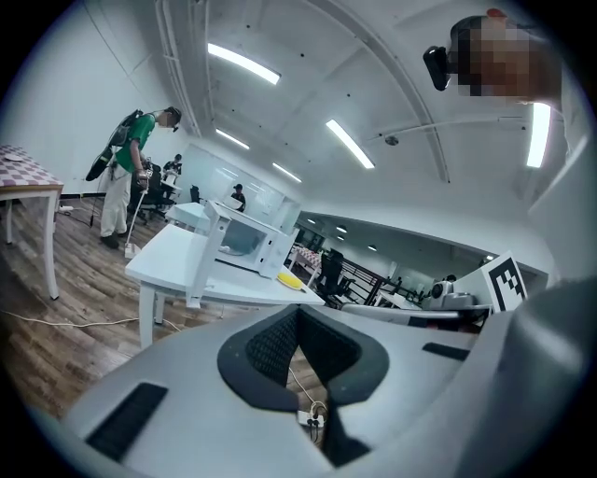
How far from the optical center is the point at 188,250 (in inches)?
19.37

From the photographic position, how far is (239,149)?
4.799 m

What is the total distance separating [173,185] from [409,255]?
24.461 ft

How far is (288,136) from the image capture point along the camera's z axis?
3.997 meters

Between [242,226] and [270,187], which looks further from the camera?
[270,187]

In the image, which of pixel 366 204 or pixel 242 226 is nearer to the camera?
pixel 242 226

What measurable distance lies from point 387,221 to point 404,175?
4.213 ft

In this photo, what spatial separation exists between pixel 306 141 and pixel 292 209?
2.898m

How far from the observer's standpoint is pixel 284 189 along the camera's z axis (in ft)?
19.183

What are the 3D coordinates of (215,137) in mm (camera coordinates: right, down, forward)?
(-3120, -3755, 4269)

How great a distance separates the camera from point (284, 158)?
536.5cm

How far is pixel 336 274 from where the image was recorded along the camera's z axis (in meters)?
2.273

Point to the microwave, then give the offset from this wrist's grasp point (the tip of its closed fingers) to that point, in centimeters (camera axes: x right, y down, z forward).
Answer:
[244, 242], offset (-32.7, -1.9, 71.9)

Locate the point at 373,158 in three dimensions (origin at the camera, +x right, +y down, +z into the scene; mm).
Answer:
(1894, -1951, 3006)

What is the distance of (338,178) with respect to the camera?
4.701 m

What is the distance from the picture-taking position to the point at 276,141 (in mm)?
4559

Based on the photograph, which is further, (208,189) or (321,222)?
(321,222)

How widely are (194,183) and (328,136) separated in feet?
15.548
